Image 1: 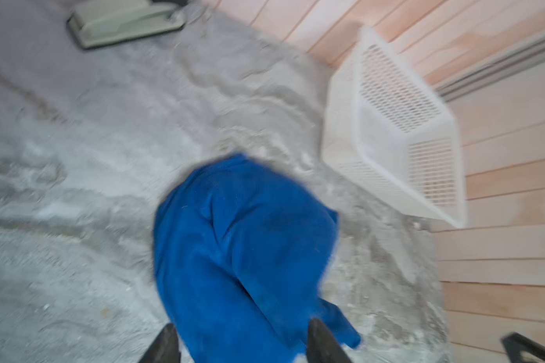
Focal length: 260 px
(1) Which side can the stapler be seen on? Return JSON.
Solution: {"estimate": "left"}
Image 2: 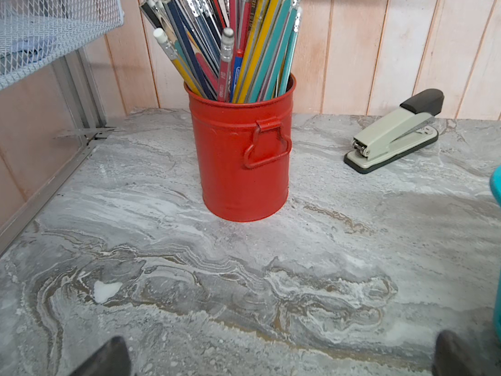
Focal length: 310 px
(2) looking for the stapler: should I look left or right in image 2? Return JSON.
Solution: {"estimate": "right"}
